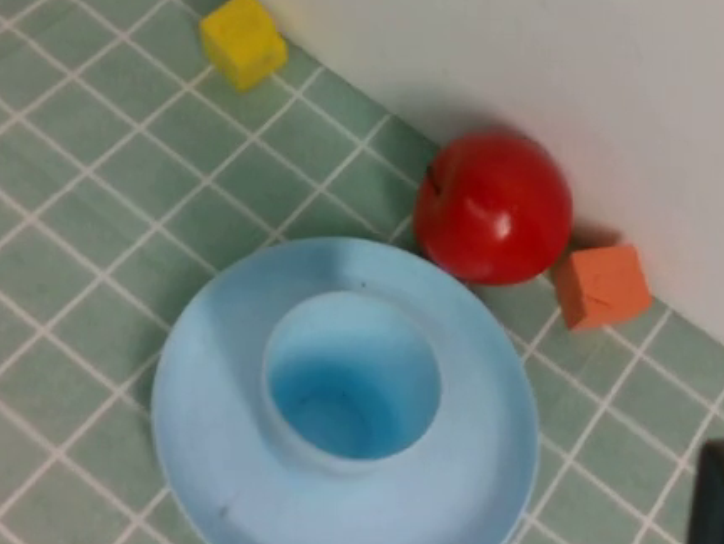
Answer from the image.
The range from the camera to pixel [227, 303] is 20.7 in.
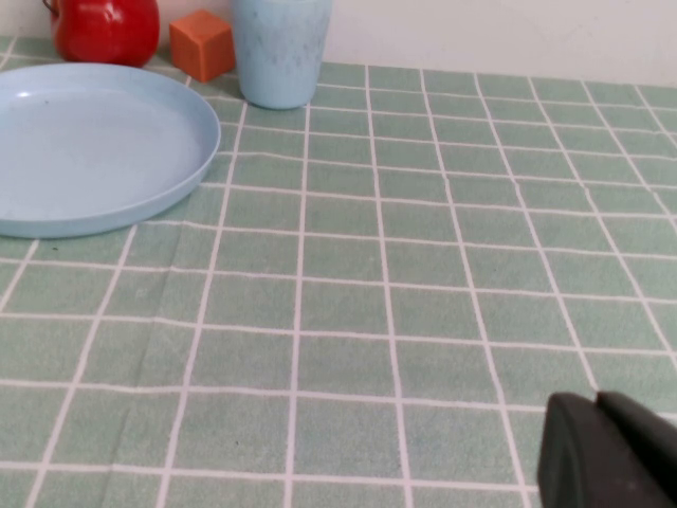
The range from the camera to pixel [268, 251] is 14.8 in.
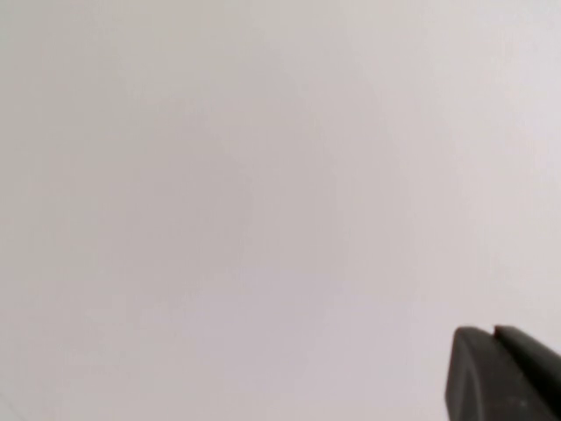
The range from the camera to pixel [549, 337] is 18.9 in.
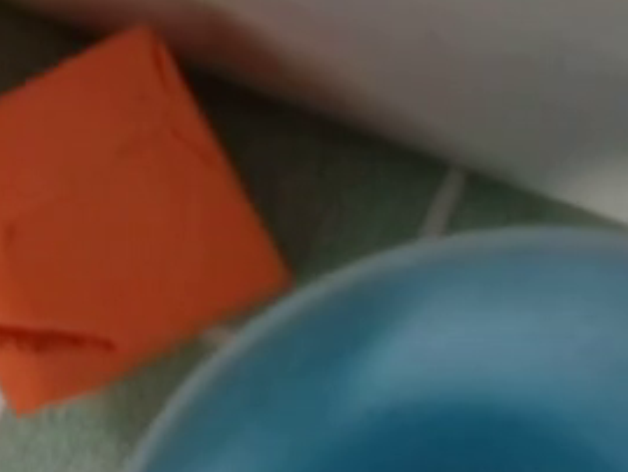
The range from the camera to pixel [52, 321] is 7.7 in.
